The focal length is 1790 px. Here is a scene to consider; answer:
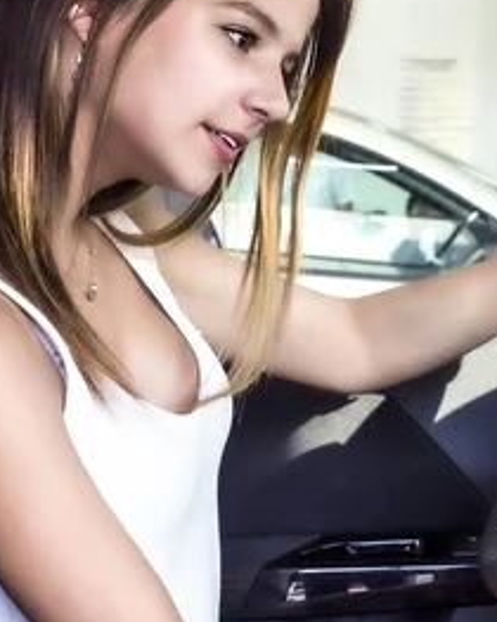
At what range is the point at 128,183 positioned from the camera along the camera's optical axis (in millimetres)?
1500

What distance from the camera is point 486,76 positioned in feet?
23.9

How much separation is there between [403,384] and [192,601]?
0.62 m

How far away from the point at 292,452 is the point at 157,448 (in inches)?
26.4

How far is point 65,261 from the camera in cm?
135

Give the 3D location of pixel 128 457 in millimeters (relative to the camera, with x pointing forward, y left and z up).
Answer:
(1264, 84, -103)

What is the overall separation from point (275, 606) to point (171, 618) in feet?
2.77

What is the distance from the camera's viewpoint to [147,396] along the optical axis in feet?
4.44

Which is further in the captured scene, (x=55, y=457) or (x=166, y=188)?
(x=166, y=188)

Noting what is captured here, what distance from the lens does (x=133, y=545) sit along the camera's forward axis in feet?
3.71

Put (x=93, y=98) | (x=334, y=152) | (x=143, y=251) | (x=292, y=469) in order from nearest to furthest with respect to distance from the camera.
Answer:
(x=93, y=98), (x=143, y=251), (x=292, y=469), (x=334, y=152)

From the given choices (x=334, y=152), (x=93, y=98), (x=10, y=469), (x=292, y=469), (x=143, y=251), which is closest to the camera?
(x=10, y=469)

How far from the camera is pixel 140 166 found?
52.3 inches

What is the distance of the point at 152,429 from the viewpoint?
4.25ft

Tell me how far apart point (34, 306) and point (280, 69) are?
29 centimetres

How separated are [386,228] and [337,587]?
150 centimetres

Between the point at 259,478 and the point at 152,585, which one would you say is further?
the point at 259,478

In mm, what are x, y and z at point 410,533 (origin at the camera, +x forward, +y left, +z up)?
(1967, -179, -245)

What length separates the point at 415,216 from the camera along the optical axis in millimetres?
3437

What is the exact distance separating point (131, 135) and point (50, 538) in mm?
336

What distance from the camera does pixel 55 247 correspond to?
1.32 meters

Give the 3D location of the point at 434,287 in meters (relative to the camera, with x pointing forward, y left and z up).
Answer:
(1.74, -0.18, 0.02)
